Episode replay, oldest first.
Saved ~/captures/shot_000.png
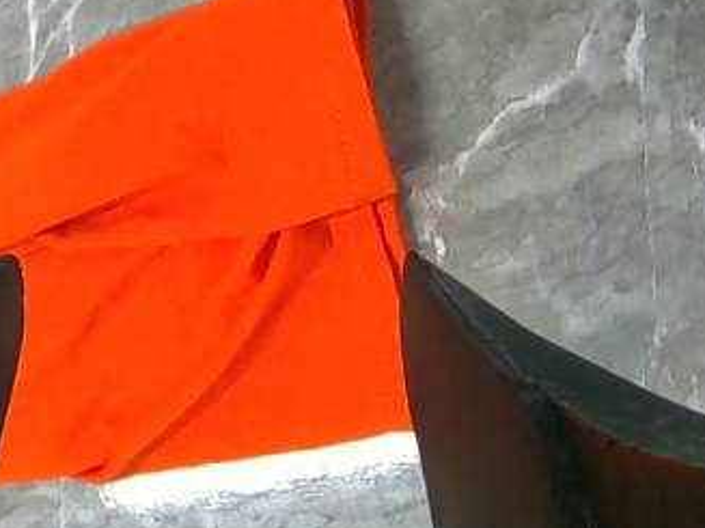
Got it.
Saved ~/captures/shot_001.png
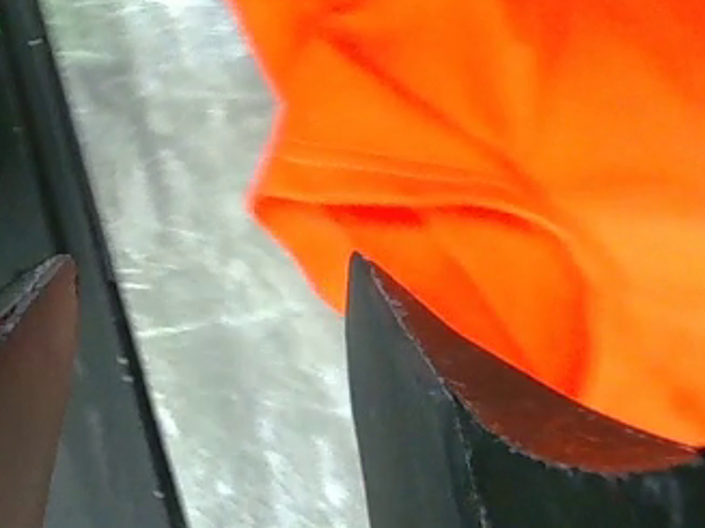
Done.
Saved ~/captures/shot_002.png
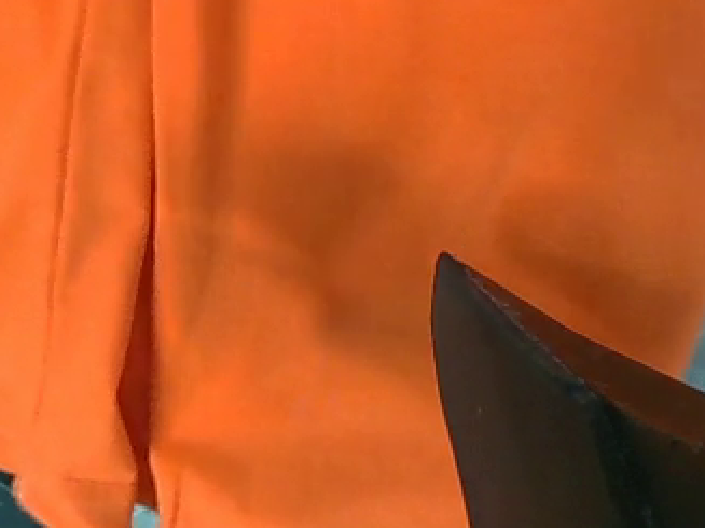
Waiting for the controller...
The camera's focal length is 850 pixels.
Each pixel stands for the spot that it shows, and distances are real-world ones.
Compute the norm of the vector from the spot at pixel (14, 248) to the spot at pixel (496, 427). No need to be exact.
131 millimeters.
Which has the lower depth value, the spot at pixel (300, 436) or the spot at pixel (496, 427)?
The spot at pixel (496, 427).
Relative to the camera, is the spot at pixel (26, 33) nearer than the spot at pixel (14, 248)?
Yes.
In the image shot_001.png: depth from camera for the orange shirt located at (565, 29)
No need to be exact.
237 millimeters.
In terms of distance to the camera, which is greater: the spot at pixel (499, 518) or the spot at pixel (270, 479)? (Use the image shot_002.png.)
The spot at pixel (270, 479).
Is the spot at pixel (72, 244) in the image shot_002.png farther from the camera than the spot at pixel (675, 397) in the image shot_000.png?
No.
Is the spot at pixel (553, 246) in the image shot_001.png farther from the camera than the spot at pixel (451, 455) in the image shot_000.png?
Yes.
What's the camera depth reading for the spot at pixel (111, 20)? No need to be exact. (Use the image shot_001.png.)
279 millimeters.
